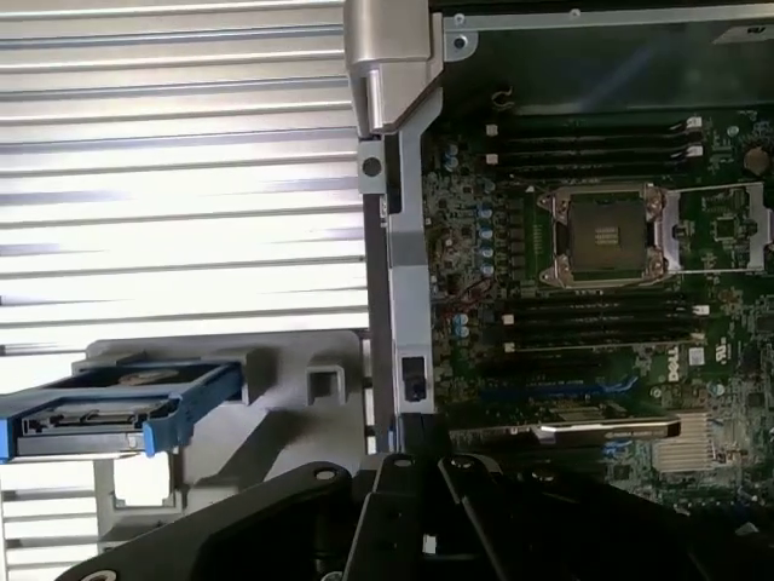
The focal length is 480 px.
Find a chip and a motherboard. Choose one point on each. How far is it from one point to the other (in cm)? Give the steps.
Chip: pixel (608, 230), depth ≈ 35.4 cm
Motherboard: pixel (600, 254), depth ≈ 35.5 cm
Gap in the image plane ≈ 1.9 cm
Depth gap = 35.5 - 35.4 = 0.1 cm
Straight-line distance = sqrt(gap in the image plane^2 + depth gap^2) = sqrt(1.9^2 + 0.1^2) = 1.9 cm
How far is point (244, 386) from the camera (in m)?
0.34
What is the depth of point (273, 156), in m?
0.37
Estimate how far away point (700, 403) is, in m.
0.36
